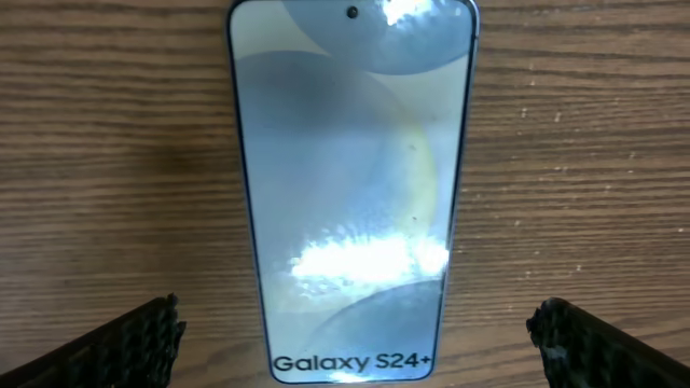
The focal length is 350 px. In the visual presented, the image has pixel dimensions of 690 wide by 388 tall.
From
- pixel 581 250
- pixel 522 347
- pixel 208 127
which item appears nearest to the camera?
pixel 208 127

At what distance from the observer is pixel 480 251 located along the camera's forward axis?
0.14 metres

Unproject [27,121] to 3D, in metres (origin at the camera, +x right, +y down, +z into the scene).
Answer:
(-0.110, -0.025, 0.120)

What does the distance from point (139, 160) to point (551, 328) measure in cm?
14.1

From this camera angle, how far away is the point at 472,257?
0.15m

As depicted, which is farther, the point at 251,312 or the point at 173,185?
the point at 251,312

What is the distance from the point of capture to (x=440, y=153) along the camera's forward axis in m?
0.12

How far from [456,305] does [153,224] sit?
132mm

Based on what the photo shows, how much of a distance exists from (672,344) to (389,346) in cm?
14.2

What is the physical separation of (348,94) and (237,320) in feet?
0.36

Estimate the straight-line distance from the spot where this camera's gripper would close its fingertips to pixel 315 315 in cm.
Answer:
5.5

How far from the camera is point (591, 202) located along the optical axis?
138 millimetres

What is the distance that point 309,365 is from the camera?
0.16 m

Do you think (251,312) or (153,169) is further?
(251,312)

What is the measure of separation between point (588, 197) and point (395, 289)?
85mm

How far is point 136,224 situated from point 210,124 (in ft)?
0.17

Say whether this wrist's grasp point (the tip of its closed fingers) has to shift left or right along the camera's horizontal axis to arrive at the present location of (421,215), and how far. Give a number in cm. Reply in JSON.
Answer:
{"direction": "right", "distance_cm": 2.9}

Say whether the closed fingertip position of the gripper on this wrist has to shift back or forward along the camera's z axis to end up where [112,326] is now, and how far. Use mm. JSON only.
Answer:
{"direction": "back", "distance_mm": 24}

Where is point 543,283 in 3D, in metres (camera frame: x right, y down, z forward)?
(0.087, 0.039, 0.153)

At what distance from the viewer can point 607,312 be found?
0.527 ft

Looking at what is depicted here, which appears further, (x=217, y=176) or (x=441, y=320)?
(x=441, y=320)

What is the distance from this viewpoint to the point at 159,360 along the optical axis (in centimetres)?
8.4

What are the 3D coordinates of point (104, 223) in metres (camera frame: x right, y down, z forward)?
(-0.094, 0.011, 0.135)

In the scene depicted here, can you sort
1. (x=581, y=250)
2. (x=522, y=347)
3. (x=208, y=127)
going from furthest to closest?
(x=522, y=347) → (x=581, y=250) → (x=208, y=127)

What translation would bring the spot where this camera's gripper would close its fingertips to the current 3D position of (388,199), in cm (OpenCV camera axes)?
(1.6, -3.2, 3.2)

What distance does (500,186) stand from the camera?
0.13 metres

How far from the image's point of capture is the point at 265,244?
13.3 centimetres
